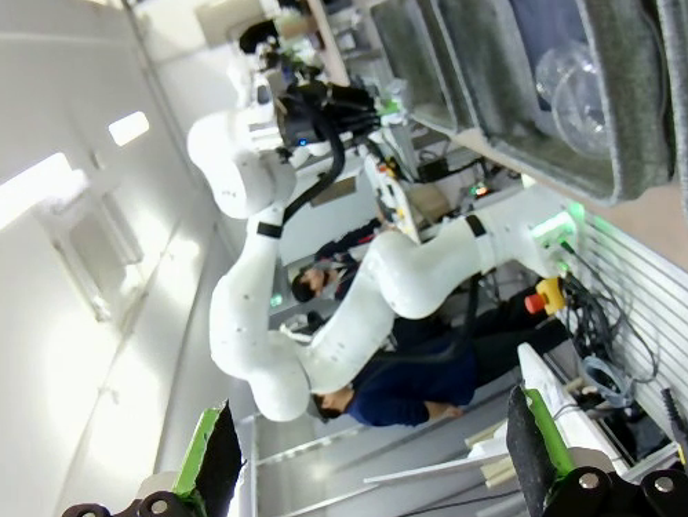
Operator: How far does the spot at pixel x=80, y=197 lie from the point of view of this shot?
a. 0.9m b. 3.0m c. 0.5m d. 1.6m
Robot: b
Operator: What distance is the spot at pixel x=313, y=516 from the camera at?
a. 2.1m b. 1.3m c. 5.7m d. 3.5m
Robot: d
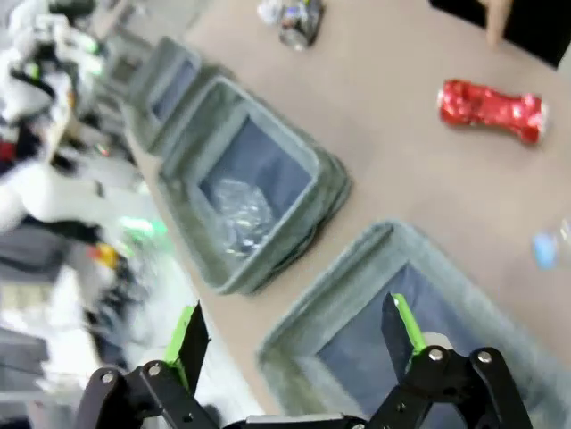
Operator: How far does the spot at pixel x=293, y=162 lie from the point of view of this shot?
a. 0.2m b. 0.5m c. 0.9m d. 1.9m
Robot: b
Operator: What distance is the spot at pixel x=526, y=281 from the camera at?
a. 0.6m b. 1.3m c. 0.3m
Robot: c
